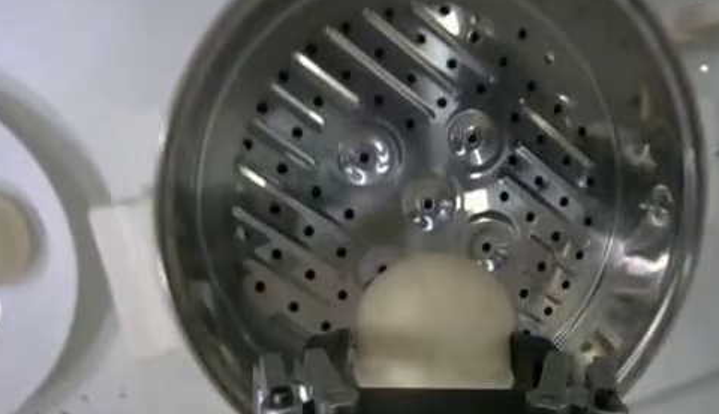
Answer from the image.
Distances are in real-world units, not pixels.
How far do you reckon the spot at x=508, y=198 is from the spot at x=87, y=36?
35.0 centimetres

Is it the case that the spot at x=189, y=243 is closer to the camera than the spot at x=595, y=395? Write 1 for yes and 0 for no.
0

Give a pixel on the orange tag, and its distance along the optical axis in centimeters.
I can't tell, because I don't see any orange tag.

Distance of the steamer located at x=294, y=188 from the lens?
30.1 centimetres

